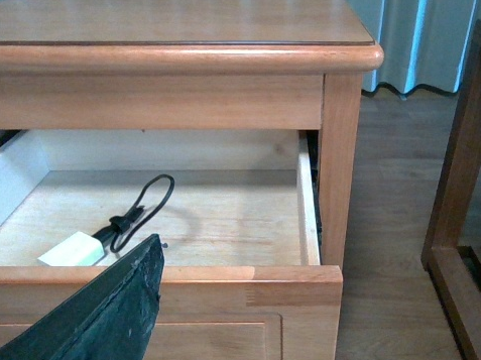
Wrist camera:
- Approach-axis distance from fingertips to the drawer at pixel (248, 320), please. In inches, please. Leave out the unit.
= 4
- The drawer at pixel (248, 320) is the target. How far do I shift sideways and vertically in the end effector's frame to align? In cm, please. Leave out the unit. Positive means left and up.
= +3, -16
